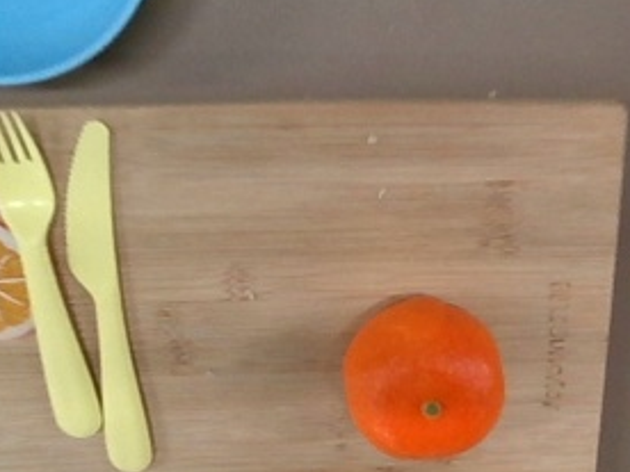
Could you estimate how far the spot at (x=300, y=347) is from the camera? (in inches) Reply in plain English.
The z-distance from the camera to the spot at (x=300, y=347) is 17.0 in.

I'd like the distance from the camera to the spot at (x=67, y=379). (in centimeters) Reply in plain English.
From the lens, the spot at (x=67, y=379) is about 43.4 cm away.

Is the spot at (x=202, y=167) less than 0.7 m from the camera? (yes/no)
Yes.

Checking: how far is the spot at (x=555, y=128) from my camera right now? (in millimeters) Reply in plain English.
The depth of the spot at (x=555, y=128) is 396 mm.

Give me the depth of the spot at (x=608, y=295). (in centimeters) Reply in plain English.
In this image, the depth of the spot at (x=608, y=295) is roughly 41.7 cm.

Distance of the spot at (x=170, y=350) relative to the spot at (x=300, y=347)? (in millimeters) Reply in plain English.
The estimated distance from the spot at (x=170, y=350) to the spot at (x=300, y=347) is 62 mm.

